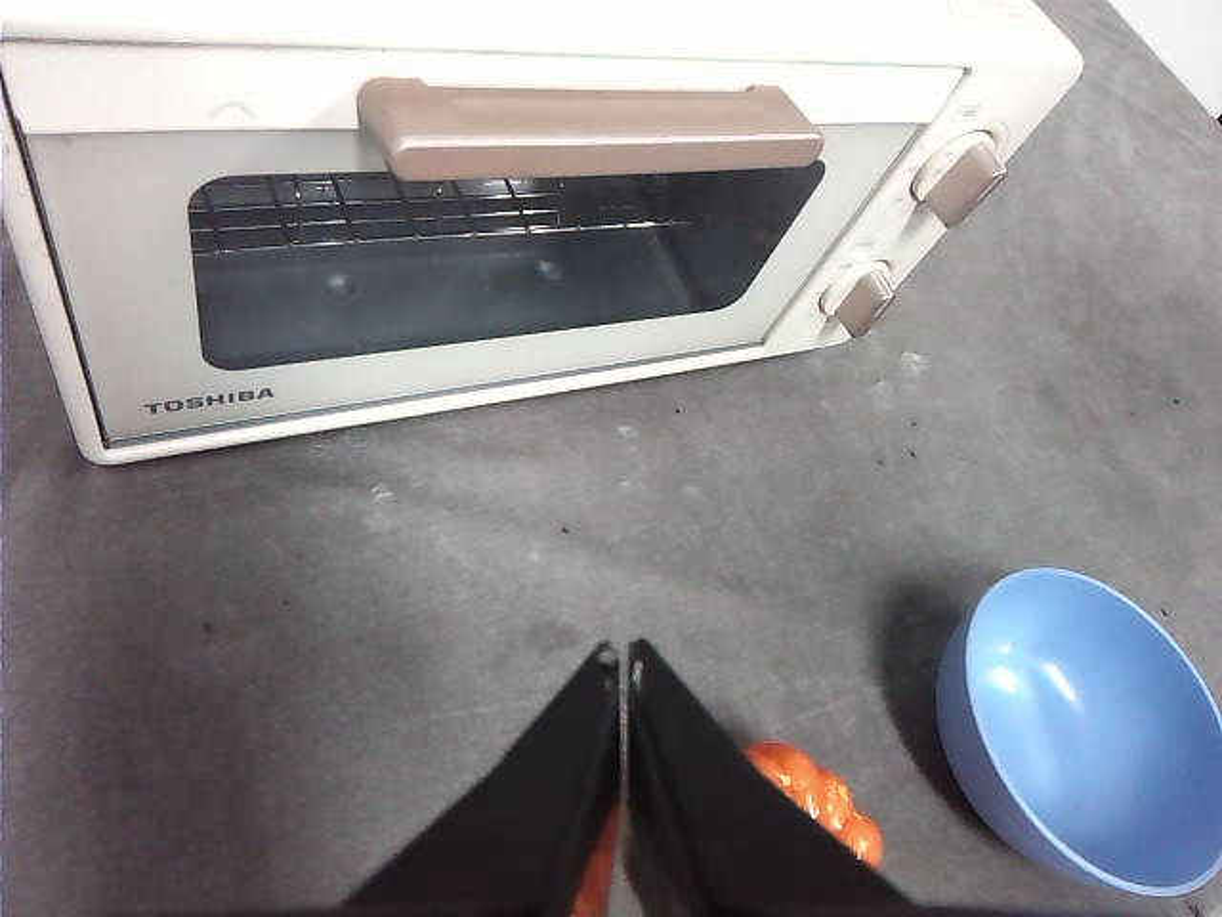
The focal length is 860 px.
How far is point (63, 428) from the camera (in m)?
0.337
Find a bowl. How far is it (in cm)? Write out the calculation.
Pixel: (1081, 738)
Edges: (1078, 574), (1078, 875)
Apparent span = 875 − 574 = 301 px
Physical span ≈ 13.6 cm
Depth = focal length × physical span / apparent span = 860 × 13.6 / 301 = 38.9 cm
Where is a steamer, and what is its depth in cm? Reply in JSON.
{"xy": [514, 209], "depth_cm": 43.2}
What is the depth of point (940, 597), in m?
0.444
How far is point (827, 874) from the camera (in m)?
0.067
